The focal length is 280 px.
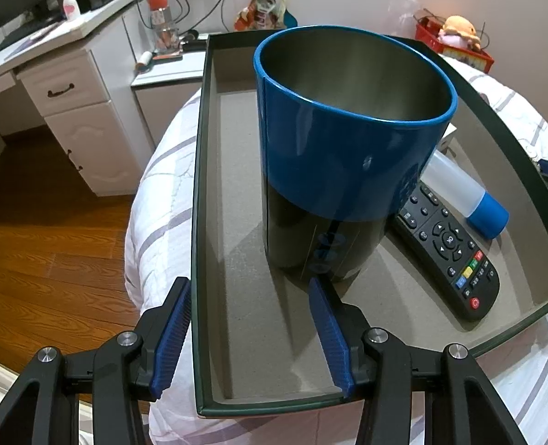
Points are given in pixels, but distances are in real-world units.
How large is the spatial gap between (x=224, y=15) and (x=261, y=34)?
95.2 cm

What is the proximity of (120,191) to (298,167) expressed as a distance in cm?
112.3

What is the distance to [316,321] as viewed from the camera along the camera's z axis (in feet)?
0.35

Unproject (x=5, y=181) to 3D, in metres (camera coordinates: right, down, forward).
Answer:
(-1.589, -0.229, 1.110)

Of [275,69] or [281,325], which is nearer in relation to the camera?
[275,69]

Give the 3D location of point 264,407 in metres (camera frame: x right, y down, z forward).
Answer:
(-0.002, 0.062, 0.080)

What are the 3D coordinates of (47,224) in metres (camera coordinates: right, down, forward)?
(-0.996, 0.022, 0.961)

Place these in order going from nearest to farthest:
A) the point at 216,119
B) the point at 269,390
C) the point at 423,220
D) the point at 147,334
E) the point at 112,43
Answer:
the point at 147,334, the point at 269,390, the point at 423,220, the point at 216,119, the point at 112,43

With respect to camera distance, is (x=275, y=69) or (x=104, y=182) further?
(x=104, y=182)

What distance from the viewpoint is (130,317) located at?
78.3 centimetres

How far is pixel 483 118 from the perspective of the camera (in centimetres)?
18.4

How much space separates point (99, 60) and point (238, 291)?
0.79 metres

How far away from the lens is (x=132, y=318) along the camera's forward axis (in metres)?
0.78

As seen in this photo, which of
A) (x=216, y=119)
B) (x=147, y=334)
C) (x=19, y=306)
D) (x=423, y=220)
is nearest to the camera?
(x=147, y=334)

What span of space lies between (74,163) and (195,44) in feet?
2.09

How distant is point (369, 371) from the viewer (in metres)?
0.07

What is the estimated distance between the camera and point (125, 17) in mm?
668

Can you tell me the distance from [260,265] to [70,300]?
0.99 meters

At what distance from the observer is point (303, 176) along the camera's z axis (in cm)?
8.1

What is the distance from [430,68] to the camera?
0.250ft

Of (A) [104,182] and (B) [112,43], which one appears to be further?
(A) [104,182]

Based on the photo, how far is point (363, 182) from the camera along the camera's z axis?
7.5 cm

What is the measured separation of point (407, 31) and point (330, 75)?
123.9 centimetres
